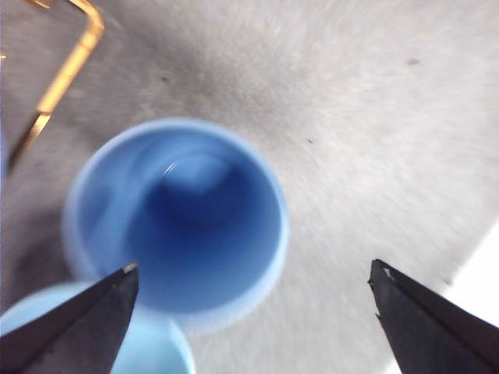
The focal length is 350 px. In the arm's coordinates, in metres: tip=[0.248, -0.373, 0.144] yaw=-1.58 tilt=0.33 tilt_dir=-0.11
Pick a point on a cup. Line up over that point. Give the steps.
Cup: at (175, 198)
Where the gripper would land: (251, 225)
Offset right in the picture ≈ -0.050 m
Offset up in the picture ≈ 0.020 m
Picture right, in the arm's axes = (cos(yaw), sin(yaw)) = (cos(-1.58), sin(-1.58)) = (-0.009, -1.000)
Picture up, in the arm's axes = (-sin(yaw), cos(yaw)) = (1.000, -0.009)
Move = offset right × picture right + offset up × picture up = -0.050 × (-0.009, -1.000) + 0.020 × (1.000, -0.009) = (0.020, 0.050) m
Goal = tip + move = (0.248, -0.373) + (0.020, 0.050) = (0.268, -0.323) m
Length of the move = √(0.020² + 0.050²) = 0.054 m
Lined up to begin with (within 0.02 m)? 0.054 ≥ 0.02, so no
